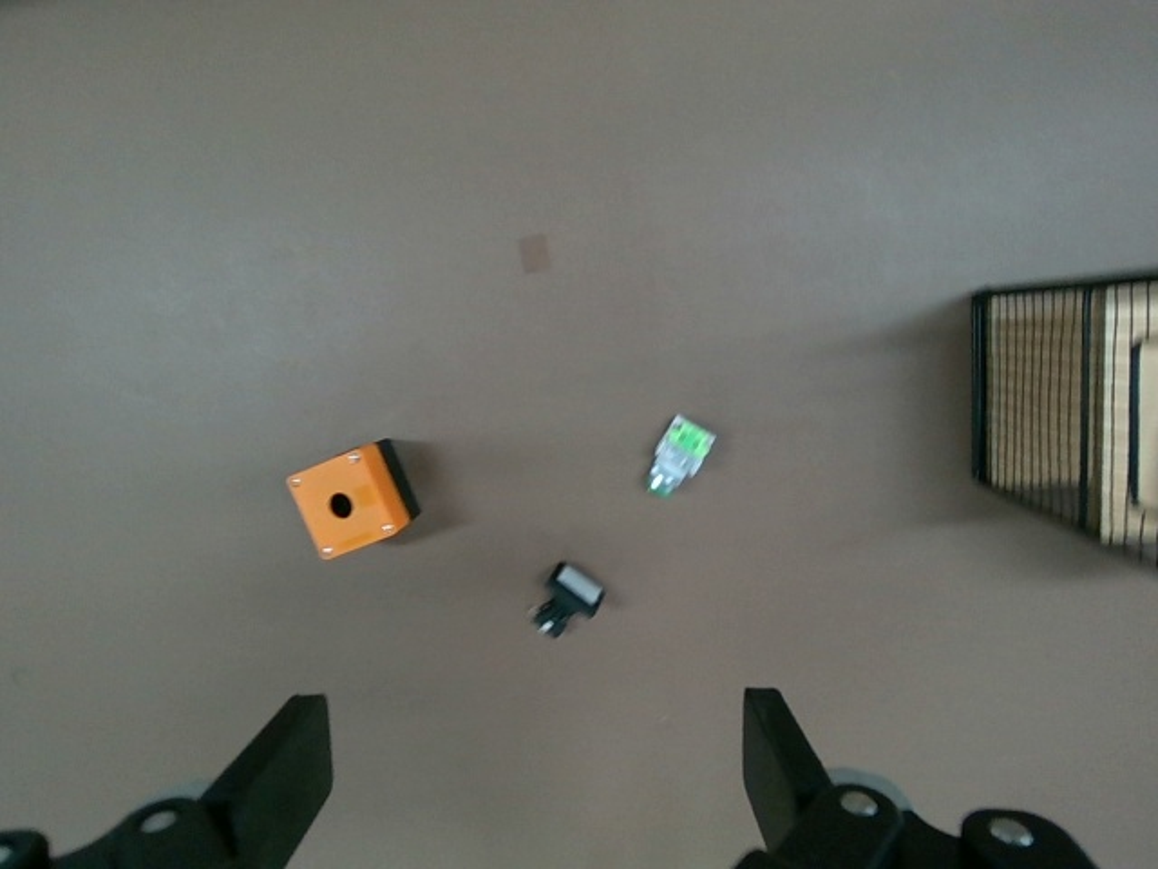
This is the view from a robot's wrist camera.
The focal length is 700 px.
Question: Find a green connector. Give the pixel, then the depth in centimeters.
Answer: 681,453, 57.9cm

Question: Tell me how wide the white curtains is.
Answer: not in view

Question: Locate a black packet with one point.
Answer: not in the image

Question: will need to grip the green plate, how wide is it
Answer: can't see any green plate

